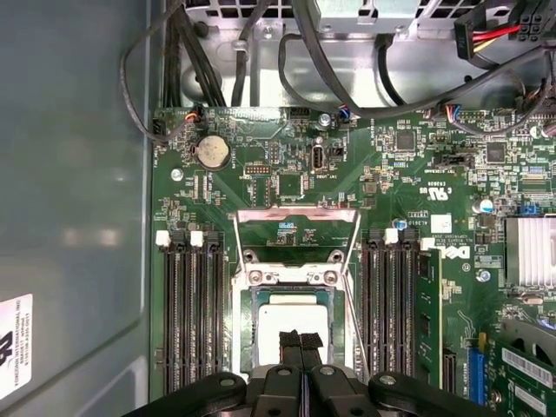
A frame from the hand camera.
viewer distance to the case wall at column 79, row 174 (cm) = 14.6
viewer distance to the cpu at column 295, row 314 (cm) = 20.8
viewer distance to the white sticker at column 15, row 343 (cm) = 11.0
